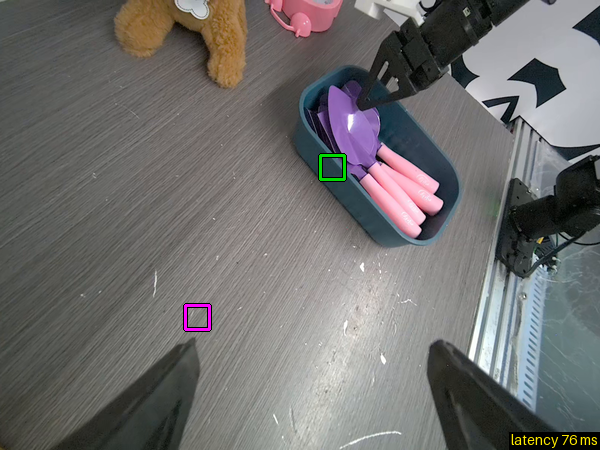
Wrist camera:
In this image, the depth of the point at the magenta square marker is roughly 0.259 m.
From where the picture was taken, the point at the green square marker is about 0.313 m away.
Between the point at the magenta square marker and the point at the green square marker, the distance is 0.217 m.
